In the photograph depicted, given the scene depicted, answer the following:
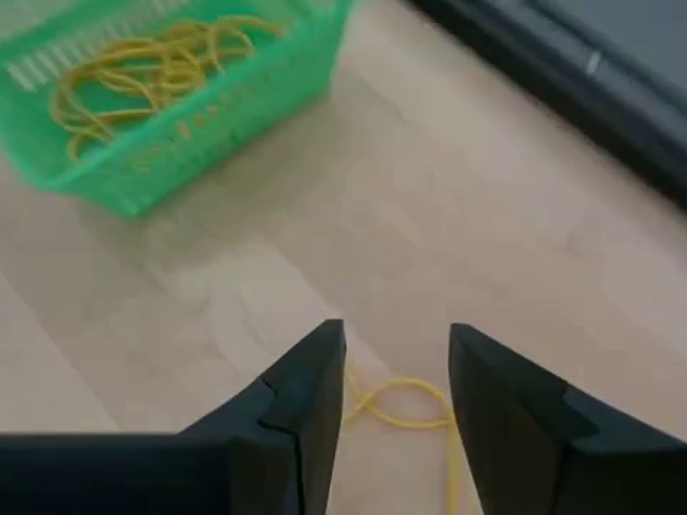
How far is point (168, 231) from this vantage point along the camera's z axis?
21.4cm

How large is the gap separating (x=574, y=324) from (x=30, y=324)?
0.770ft

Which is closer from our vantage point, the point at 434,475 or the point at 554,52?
the point at 434,475

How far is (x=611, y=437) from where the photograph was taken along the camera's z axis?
0.057m

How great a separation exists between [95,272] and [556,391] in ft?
0.643

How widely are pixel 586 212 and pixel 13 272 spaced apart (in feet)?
0.877

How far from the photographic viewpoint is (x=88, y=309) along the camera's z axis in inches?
7.83

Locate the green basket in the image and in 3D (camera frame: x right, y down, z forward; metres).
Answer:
(142,86), at (-0.100, -0.085, 0.234)

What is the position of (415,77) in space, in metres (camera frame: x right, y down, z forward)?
(0.040, -0.099, 0.256)

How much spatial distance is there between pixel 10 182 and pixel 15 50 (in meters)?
0.059

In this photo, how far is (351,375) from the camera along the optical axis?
0.193 metres

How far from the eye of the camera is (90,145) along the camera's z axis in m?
0.225

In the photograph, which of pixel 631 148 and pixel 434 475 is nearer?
pixel 434 475

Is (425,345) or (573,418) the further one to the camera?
(425,345)

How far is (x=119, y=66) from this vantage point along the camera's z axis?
0.239 meters

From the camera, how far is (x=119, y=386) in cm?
18.7

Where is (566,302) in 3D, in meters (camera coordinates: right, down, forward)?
(0.102, 0.021, 0.209)

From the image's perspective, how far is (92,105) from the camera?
232 millimetres
